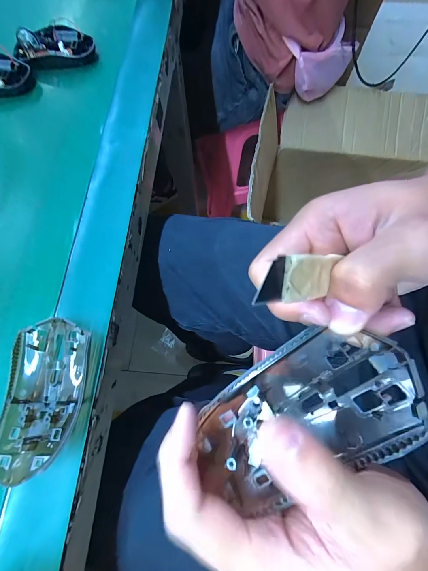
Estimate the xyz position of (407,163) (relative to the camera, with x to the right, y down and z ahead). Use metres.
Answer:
(0.552, -0.347, 0.741)

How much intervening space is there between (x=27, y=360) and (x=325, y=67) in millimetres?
788

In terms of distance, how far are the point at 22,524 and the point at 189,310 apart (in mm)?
250

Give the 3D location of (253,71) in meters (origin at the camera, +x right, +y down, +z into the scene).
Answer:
(0.087, -0.474, 0.576)

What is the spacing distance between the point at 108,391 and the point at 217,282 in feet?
2.468

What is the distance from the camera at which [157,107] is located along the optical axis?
0.328m

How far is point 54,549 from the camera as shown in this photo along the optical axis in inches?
7.02

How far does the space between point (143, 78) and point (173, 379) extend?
85.1cm

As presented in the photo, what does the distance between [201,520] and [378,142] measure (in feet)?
2.937

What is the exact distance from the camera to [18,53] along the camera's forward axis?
31.7cm

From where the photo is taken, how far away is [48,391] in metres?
0.208

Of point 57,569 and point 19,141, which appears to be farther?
point 19,141

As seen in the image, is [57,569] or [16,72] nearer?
[57,569]

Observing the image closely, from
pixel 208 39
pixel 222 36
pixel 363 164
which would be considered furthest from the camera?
pixel 363 164

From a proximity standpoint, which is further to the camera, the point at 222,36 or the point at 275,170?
the point at 275,170

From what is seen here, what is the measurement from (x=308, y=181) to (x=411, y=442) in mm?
797

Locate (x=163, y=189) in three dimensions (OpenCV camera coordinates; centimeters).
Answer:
(-21.1, -39.7, 105.7)

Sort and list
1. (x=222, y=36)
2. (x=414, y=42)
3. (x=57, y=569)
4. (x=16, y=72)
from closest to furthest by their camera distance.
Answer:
1. (x=57, y=569)
2. (x=16, y=72)
3. (x=222, y=36)
4. (x=414, y=42)

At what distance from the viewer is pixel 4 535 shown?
0.597 ft

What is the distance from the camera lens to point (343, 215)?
0.124 m

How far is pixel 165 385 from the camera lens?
920 mm

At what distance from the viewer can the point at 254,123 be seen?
0.694 m

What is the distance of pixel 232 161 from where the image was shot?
32.60 inches
